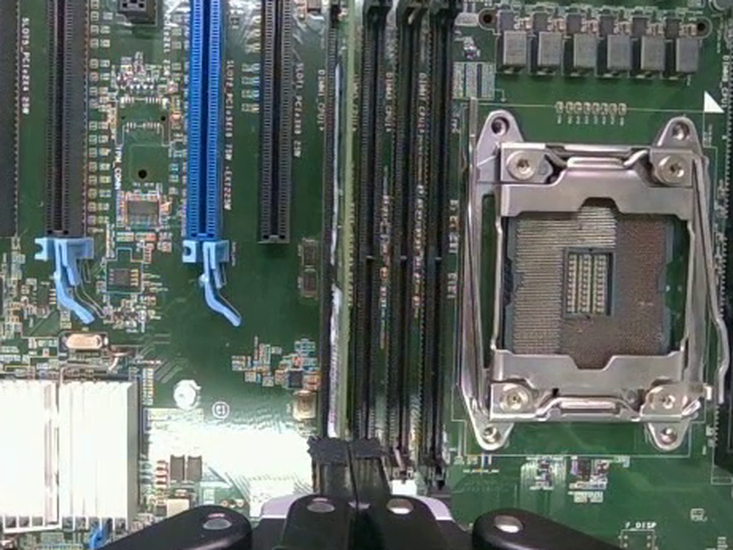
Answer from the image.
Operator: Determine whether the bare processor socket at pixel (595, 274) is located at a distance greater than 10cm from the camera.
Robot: yes
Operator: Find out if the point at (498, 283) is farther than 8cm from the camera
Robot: yes
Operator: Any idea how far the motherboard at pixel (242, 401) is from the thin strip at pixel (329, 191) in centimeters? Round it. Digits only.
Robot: 7
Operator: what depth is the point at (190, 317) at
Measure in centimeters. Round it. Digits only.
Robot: 19
